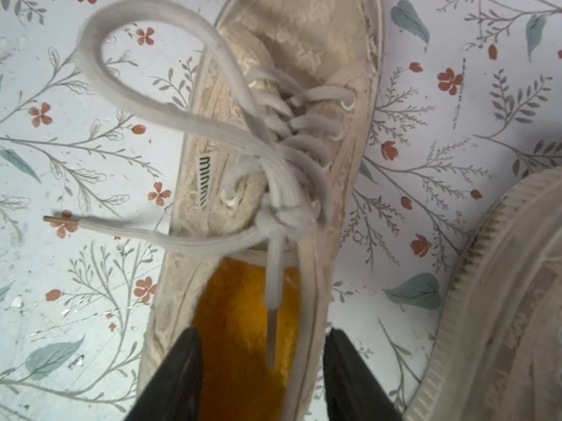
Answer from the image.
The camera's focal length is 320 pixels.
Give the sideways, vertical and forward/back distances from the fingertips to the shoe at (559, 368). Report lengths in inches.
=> 4.9 inches right, 1.6 inches down, 0.9 inches forward
